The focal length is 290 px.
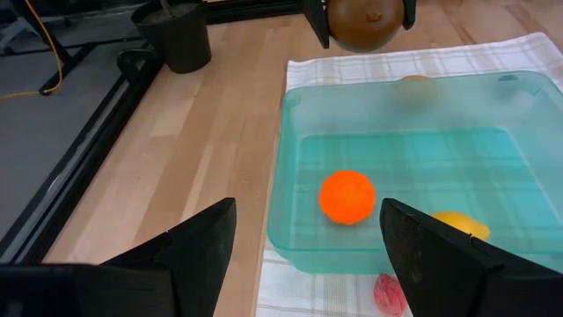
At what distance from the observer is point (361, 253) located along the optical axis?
0.634 feet

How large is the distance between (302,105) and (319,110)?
23 mm

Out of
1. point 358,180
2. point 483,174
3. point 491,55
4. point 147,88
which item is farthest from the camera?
point 147,88

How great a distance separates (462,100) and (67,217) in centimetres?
47.3

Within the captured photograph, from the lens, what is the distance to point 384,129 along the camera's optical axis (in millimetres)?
343

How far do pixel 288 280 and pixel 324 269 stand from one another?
0.03 m

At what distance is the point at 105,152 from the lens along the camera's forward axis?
1.303 feet

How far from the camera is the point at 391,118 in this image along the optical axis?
33.4cm

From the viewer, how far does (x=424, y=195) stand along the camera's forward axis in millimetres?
282

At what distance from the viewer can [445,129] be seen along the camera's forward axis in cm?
33.0

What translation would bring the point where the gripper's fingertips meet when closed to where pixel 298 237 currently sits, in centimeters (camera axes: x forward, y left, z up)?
(16.5, -0.4, -5.4)

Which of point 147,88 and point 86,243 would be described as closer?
point 86,243

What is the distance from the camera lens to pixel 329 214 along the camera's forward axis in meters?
0.27

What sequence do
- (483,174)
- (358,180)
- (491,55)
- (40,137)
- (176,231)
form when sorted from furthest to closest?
(40,137), (491,55), (483,174), (358,180), (176,231)

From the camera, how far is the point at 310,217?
0.939 ft

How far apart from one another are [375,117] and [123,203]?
0.32 meters

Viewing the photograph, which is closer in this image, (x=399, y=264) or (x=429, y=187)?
(x=399, y=264)

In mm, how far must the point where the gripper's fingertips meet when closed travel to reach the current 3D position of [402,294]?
145

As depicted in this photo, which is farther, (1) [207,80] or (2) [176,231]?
(1) [207,80]

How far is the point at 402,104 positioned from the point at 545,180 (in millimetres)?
151

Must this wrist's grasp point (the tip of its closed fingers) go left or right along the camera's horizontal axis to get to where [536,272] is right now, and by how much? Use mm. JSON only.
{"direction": "right", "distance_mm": 39}

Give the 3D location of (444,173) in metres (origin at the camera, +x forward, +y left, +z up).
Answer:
(0.294, -0.167, -0.012)

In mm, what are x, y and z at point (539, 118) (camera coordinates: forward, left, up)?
(273, -248, 42)

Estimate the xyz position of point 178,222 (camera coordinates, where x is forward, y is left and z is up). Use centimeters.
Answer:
(30.9, 11.5, -6.6)

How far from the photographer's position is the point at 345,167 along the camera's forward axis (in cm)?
31.9

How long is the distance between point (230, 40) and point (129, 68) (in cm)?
19.7

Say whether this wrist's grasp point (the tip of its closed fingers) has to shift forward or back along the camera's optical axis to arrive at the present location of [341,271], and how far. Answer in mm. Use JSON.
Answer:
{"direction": "forward", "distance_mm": 130}
